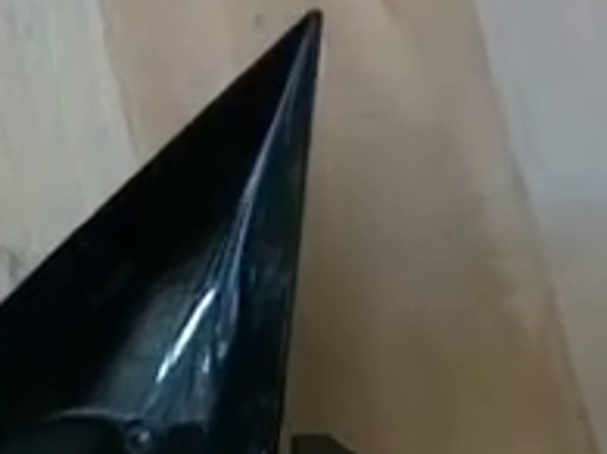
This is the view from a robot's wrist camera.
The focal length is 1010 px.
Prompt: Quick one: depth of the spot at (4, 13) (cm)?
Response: 14.2 cm

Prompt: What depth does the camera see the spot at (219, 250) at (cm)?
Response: 11.6 cm

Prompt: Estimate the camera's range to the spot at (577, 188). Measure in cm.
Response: 12.8 cm

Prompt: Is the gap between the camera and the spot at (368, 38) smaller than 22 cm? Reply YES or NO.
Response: YES

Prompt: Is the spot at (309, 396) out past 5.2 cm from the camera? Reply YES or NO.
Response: YES

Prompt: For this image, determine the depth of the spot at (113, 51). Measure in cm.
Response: 13.9 cm

